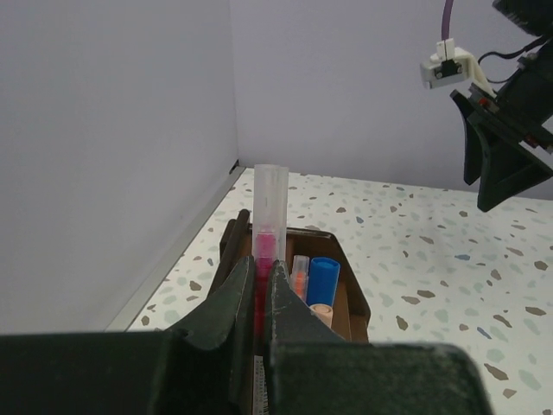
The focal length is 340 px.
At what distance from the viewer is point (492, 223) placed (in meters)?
0.533

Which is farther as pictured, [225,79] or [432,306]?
[225,79]

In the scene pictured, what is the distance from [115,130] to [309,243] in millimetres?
243

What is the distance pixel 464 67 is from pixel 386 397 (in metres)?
0.383

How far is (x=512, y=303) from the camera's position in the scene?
39.0 centimetres

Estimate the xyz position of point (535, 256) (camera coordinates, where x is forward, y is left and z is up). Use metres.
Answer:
(0.465, -0.353, -0.064)

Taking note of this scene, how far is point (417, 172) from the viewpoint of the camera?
686mm

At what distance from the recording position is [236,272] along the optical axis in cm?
12.2

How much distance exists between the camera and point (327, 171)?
0.729 meters

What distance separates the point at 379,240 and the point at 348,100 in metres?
0.299

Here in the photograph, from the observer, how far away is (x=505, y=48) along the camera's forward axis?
554mm

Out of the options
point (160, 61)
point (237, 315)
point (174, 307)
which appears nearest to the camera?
point (237, 315)

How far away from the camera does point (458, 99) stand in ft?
1.305

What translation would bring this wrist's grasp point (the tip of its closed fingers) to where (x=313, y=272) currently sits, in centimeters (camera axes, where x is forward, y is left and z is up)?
(1.6, -2.3, -0.6)

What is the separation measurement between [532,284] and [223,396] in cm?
48.8

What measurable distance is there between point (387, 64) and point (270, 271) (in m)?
0.587

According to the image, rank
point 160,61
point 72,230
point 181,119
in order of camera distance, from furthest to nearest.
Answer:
point 181,119, point 160,61, point 72,230

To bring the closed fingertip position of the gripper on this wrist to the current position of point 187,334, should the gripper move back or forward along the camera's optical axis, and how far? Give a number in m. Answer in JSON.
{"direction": "back", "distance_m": 0.079}

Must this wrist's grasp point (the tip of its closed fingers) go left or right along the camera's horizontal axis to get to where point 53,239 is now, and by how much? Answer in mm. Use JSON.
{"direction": "left", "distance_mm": 193}

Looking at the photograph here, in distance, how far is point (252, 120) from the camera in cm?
71.2

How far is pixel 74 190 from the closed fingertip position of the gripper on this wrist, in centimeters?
25.0

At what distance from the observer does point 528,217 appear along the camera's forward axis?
0.549 meters

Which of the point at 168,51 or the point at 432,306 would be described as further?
the point at 168,51

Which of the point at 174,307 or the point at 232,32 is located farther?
the point at 232,32

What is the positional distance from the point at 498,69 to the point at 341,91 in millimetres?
268

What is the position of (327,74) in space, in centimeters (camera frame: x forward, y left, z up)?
(63.3, -8.6, 25.5)

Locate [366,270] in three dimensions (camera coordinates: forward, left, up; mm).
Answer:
(438, -110, -78)
